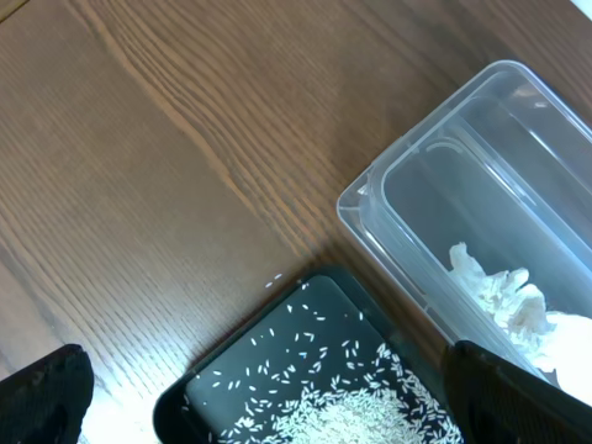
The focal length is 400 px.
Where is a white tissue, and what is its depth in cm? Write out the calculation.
Pixel: (559, 338)
Opposite edges: (532, 363), (574, 314)
Size in pixels = √((574 − 532)² + (363 − 314)²) = 65 px
Actual size ≈ 5.0 cm
Depth = focal length × actual size ÷ size in pixels = 400 × 5.0 ÷ 65 = 30.8 cm
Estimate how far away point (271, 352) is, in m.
0.336
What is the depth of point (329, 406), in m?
0.331
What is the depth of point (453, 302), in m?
0.330
